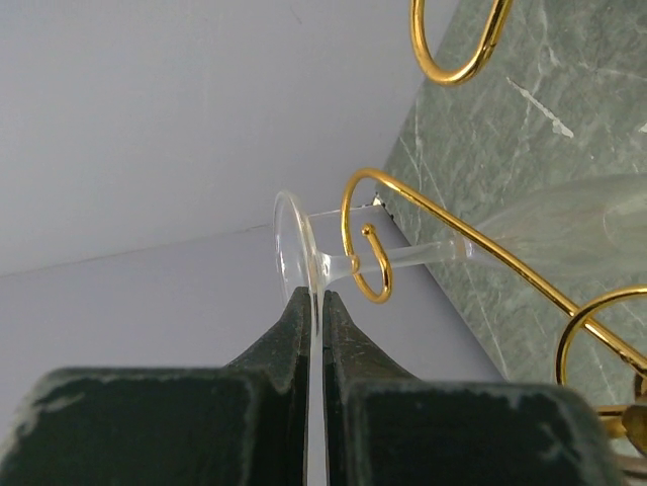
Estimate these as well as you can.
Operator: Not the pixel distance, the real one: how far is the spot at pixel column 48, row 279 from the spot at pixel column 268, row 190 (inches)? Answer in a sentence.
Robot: The actual distance between the spot at pixel column 48, row 279 and the spot at pixel column 268, row 190 is close to 12.3 inches.
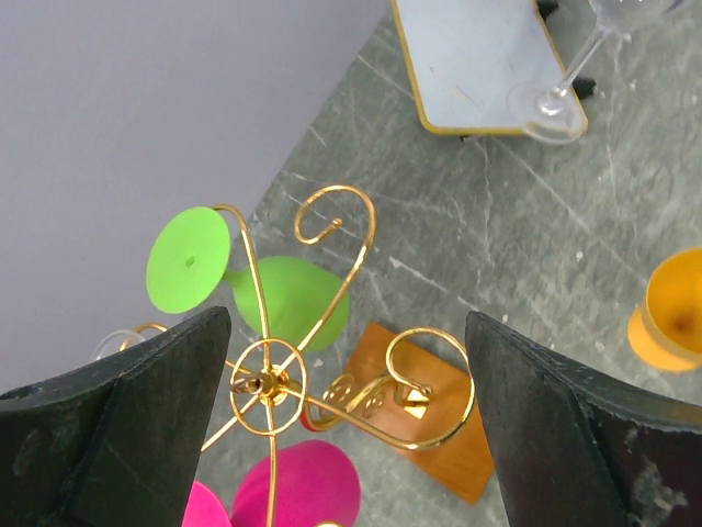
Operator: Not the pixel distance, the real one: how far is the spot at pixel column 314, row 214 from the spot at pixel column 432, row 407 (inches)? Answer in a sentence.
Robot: The actual distance between the spot at pixel column 314, row 214 and the spot at pixel column 432, row 407 is close to 13.5 inches.
